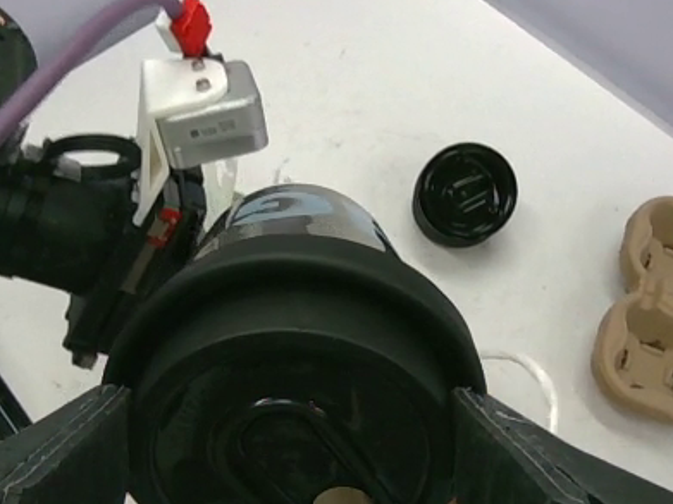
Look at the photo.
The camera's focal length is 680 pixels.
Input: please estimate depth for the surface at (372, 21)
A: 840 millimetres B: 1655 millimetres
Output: A: 840 millimetres
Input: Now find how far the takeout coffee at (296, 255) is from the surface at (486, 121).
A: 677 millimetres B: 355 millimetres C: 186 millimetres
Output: A: 677 millimetres
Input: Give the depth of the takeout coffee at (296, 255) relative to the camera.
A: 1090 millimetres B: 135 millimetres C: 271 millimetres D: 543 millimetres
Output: B: 135 millimetres
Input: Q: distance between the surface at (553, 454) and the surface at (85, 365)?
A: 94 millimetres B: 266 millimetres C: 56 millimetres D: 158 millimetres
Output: B: 266 millimetres
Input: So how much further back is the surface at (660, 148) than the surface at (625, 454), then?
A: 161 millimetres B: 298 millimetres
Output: A: 161 millimetres
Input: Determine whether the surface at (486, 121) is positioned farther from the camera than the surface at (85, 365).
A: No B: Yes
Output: B: Yes
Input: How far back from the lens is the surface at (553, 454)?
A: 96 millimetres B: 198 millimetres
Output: A: 96 millimetres
